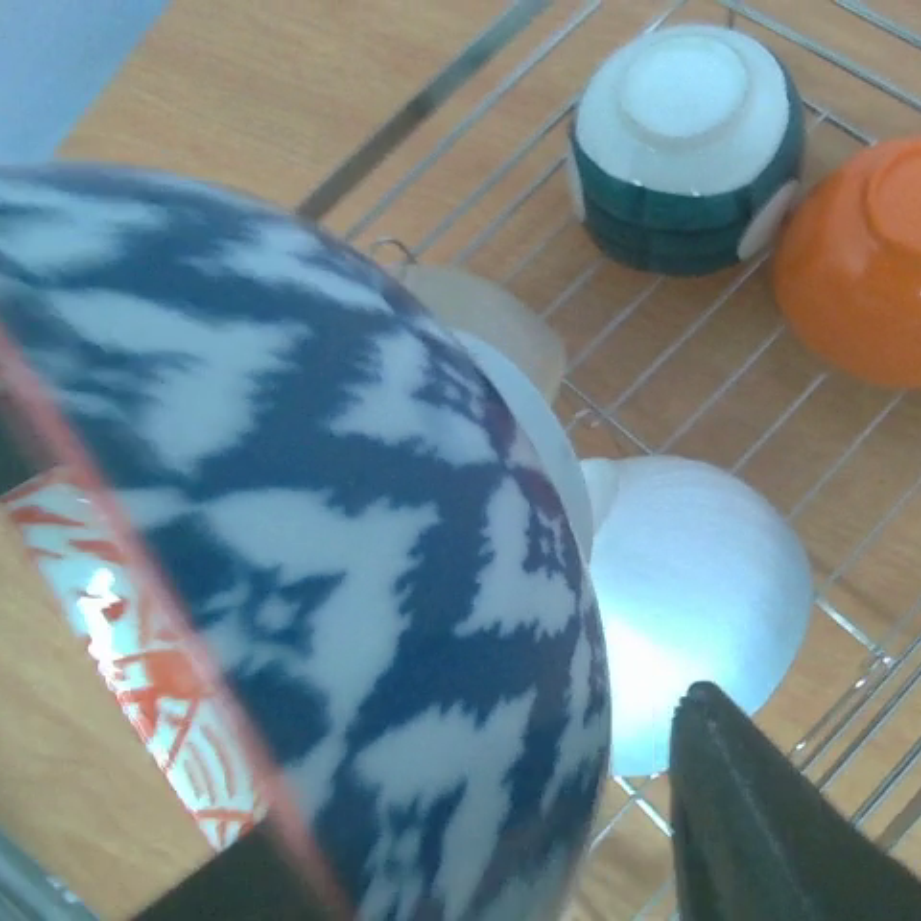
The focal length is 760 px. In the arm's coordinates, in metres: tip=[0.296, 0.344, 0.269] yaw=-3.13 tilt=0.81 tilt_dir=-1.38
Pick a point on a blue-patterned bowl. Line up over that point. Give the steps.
Blue-patterned bowl: pixel (273, 436)
Going straight down, the gripper lands at: (559, 722)
Gap right in the picture ~ -0.007 m
Gap up in the picture ~ 0.017 m
Picture right, in the arm's axes = (cos(yaw), sin(yaw)) = (cos(-3.13), sin(-3.13)) = (-1.000, -0.012)
Picture up, in the arm's axes = (-sin(yaw), cos(yaw)) = (0.012, -1.000)
Move = gap right * picture right + gap up * picture up = -0.007 * (-1.000, -0.012) + 0.017 * (0.012, -1.000) = (0.007, -0.017) m
New position = tip + move = (0.296, 0.344) + (0.007, -0.017) = (0.303, 0.327) m
Distance to move = sqrt(0.007**2 + (-0.017)**2) = 0.018 m
Already lined up (within 0.02 m)? 0.018 < 0.02, so yes
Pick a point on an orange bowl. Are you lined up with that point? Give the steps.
Orange bowl: pixel (916, 259)
Going straight down, the gripper lands at: (559, 722)
Gap right in the picture ~ 0.107 m
Gap up in the picture ~ 0.169 m
Picture right, in the arm's axes = (cos(yaw), sin(yaw)) = (cos(-3.13), sin(-3.13)) = (-1.000, -0.012)
Picture up, in the arm's axes = (-sin(yaw), cos(yaw)) = (0.012, -1.000)
Move = gap right * picture right + gap up * picture up = 0.107 * (-1.000, -0.012) + 0.169 * (0.012, -1.000) = (-0.105, -0.170) m
New position = tip + move = (0.296, 0.344) + (-0.105, -0.170) = (0.191, 0.174) m
Distance to move = sqrt((-0.105)**2 + (-0.170)**2) = 0.200 m
Lined up (within 0.02 m)? 0.200 >= 0.02, so no
